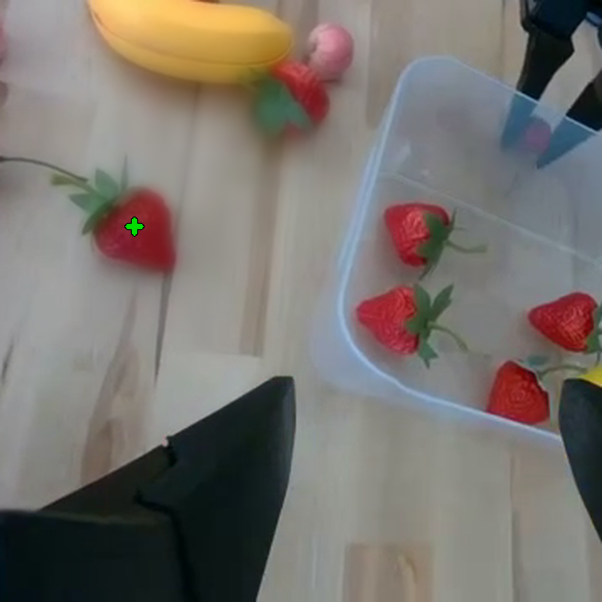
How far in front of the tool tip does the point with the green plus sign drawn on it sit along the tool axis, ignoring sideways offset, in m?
The point with the green plus sign drawn on it is 0.119 m ahead.

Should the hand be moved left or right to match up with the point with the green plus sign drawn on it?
My answer: left.

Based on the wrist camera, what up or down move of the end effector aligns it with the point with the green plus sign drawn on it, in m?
Around 0.011 m up, I think.

